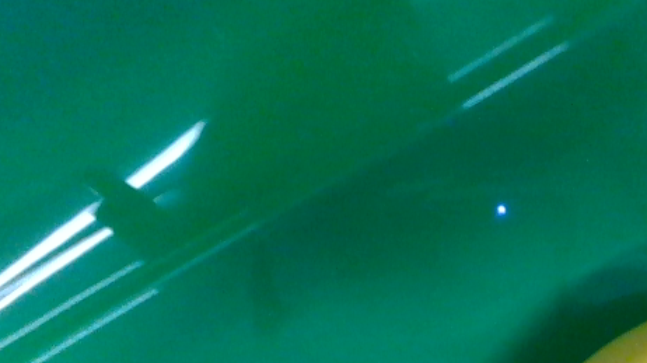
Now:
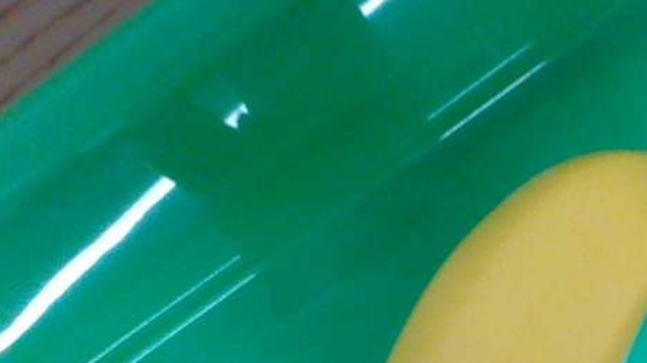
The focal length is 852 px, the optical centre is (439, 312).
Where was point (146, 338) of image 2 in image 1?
[89, 316]
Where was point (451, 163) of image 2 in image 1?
[511, 117]
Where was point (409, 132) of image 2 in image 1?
[459, 71]
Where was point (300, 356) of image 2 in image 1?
[290, 356]
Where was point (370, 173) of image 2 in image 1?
[402, 121]
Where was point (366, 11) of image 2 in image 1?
out of view
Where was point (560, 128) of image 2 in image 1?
out of view
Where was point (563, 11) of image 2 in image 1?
out of view
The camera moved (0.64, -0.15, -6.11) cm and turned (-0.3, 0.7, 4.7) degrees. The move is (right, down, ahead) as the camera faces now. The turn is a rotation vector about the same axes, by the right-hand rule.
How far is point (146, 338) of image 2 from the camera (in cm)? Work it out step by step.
Match in image 1: (89, 316)
Lens distortion: small
Without the rotation = (89, 316) rotated by (0.3, -0.7, -4.7) degrees = (78, 341)
Disparity in x = 78 - 146 = -68 px
Pixels from centre = 78 - 439 = -361 px
Depth = (focal length * move right - pixels from centre * move ahead) / disparity = (852 * 0.64 - (-361) * (-6.11)) / (-68) = (545.28 - 2205.71) / (-68) = -1660.43 / (-68) = 24.4 cm
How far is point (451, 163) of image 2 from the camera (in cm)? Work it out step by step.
Match in image 1: (511, 117)
Lens distortion: small
Without the rotation = (511, 117) rotated by (0.3, -0.7, -4.7) degrees = (484, 108)
Disparity in y = 108 - 163 = -55 px
Pixels from centre = 108 - 312 = -204 px
Depth = (focal length * move down - pixels from centre * move ahead) / disparity = (852 * (-0.15) - (-204) * (-6.11)) / (-55) = (-127.8 - 1246.44) / (-55) = -1374.24 / (-55) = 25.0 cm
